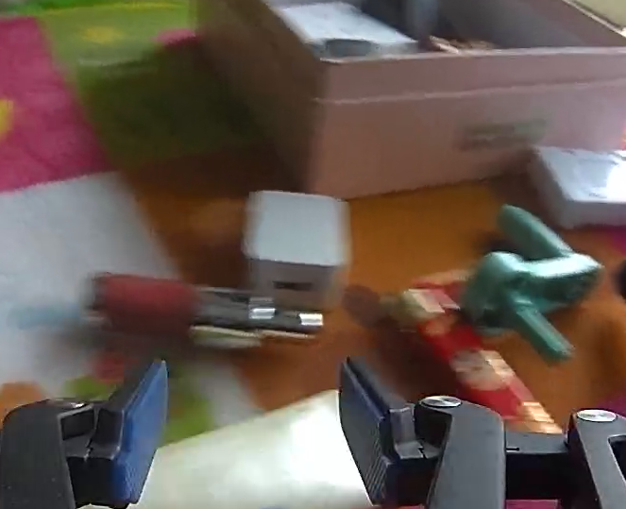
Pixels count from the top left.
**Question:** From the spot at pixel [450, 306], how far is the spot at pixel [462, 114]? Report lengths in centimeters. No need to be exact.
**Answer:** about 10 cm

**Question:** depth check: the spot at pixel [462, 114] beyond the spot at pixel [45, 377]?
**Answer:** yes

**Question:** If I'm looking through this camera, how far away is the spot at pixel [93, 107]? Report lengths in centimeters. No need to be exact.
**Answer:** about 36 cm

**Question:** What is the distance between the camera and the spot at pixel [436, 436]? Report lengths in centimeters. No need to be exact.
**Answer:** about 10 cm

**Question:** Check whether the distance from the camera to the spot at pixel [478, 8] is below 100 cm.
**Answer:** yes

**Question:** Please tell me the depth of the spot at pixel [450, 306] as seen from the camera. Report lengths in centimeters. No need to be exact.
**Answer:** about 26 cm

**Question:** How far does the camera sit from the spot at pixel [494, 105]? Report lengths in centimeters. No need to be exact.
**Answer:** about 32 cm

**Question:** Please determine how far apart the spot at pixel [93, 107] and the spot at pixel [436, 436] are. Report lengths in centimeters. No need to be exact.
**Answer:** about 31 cm

